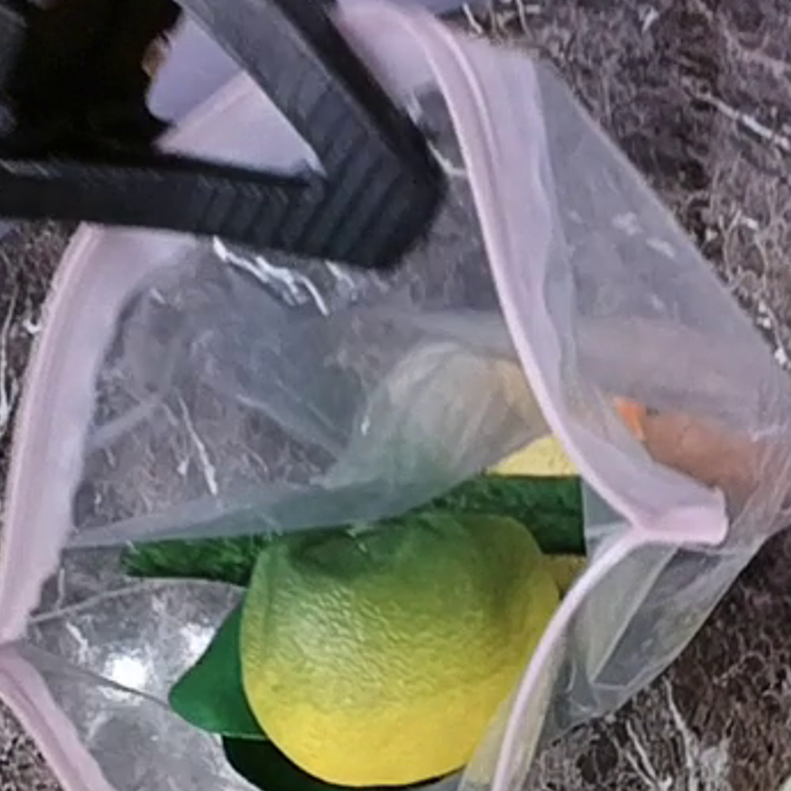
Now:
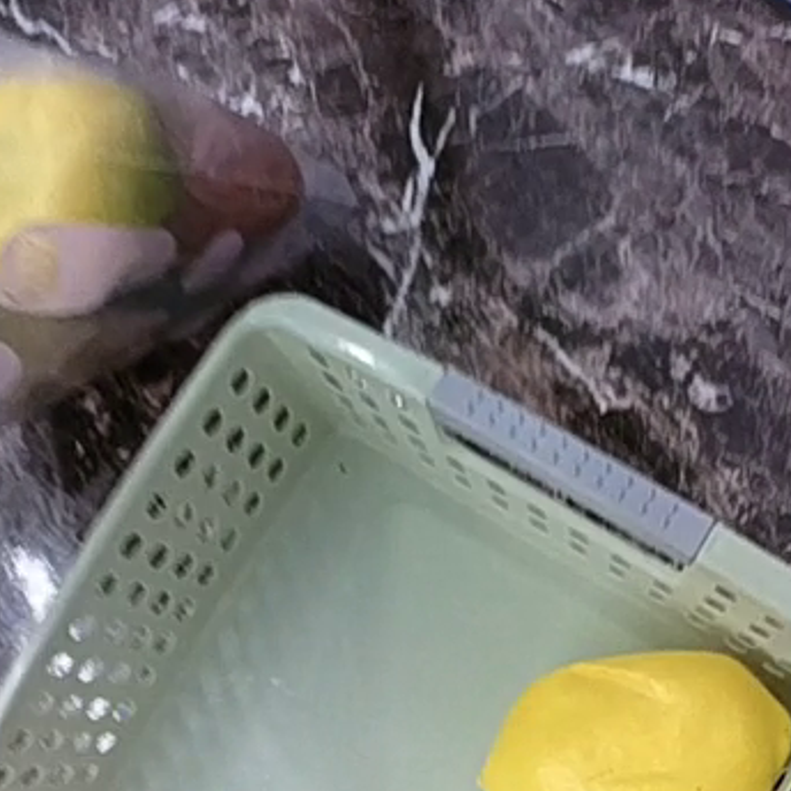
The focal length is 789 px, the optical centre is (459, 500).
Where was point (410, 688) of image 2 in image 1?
out of view
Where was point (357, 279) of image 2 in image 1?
out of view
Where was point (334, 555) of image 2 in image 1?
out of view
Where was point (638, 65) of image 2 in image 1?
out of view
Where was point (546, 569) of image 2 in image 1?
out of view
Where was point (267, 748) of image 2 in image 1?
out of view
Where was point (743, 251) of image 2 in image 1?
out of view
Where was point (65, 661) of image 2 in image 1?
out of view
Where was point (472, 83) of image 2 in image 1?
out of view
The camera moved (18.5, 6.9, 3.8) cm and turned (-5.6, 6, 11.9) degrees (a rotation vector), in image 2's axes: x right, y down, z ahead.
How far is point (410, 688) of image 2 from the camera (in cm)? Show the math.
Same point in image 1: out of view, so can't triangulate
Depth ≈ 26.5 cm
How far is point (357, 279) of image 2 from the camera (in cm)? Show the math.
Same point in image 1: out of view, so can't triangulate
Depth ≈ 31.2 cm
